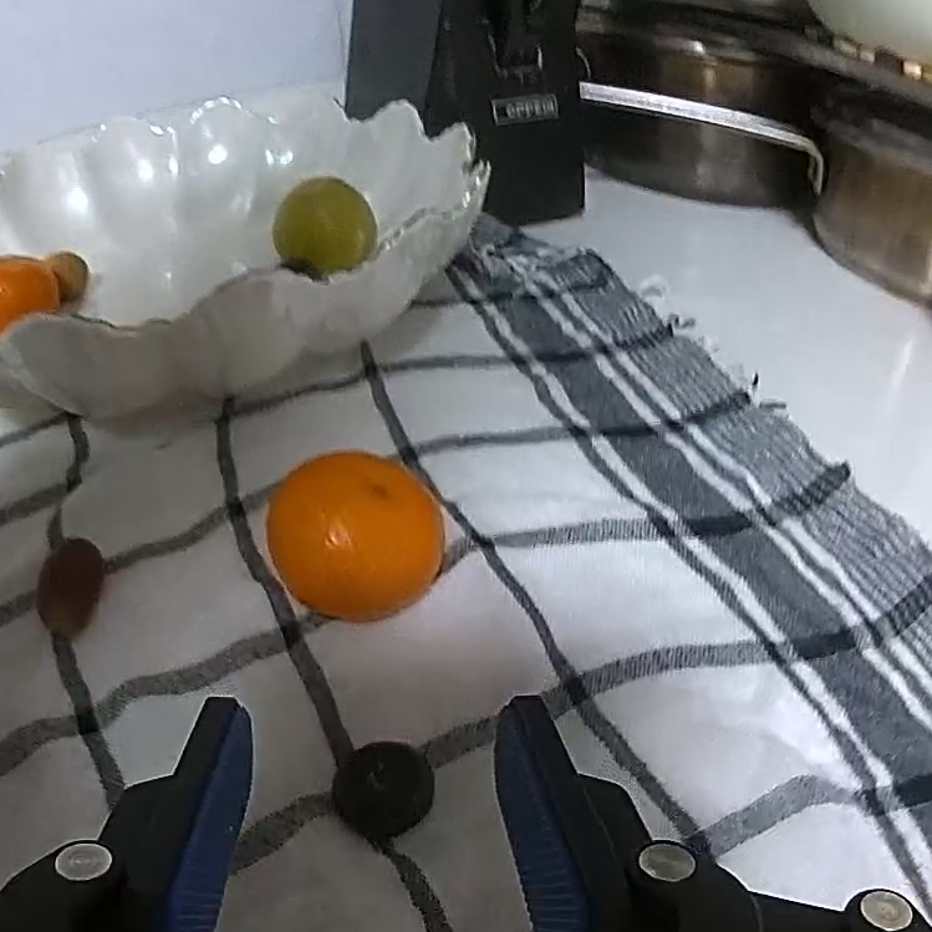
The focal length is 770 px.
### If only the right half of the picture were kept, would the part of the white scalloped bowl seen at (192,312) be cropped out? Answer in JSON.
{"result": "yes"}

### Suppose someone insists the green round fruit seen at (324,228) is not closer to the camera than the orange seen at (351,525). Are they wrong or right? Answer in JSON.
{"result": "right"}

